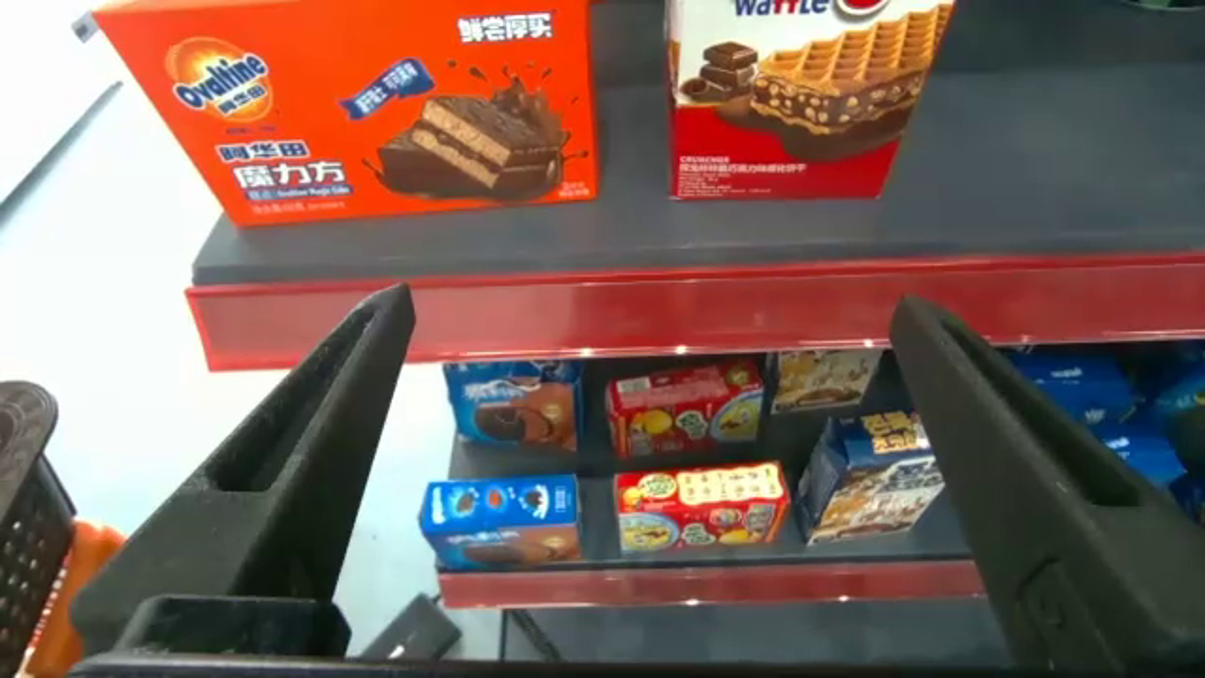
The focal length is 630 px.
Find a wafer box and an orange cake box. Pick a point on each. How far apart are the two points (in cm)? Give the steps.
Wafer box: pixel (797, 72), depth ≈ 22.7 cm
Orange cake box: pixel (366, 106), depth ≈ 23.3 cm
Gap across the image ≈ 15.9 cm
Depth gap = 23.3 - 22.7 = 0.6 cm
Total distance = √(gap across the image² + depth gap²) = √(15.9² + 0.6²) = 15.9 cm
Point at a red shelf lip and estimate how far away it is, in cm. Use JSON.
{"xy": [900, 581], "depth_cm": 53.4}
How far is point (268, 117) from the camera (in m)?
0.23
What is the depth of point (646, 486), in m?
0.49
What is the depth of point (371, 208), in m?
0.27
